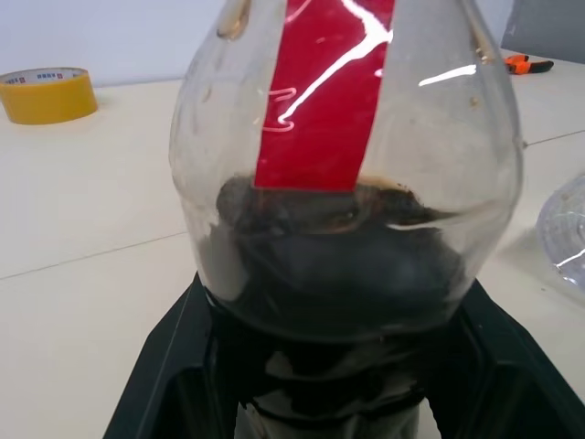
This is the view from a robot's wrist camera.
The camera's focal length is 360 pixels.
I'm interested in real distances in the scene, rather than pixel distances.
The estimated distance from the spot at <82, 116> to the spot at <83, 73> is 0.051 m.
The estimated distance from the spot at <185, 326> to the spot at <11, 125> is 0.479 m.
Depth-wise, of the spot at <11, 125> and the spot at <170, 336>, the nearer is the spot at <170, 336>.
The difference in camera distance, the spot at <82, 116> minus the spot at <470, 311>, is 0.371 m.
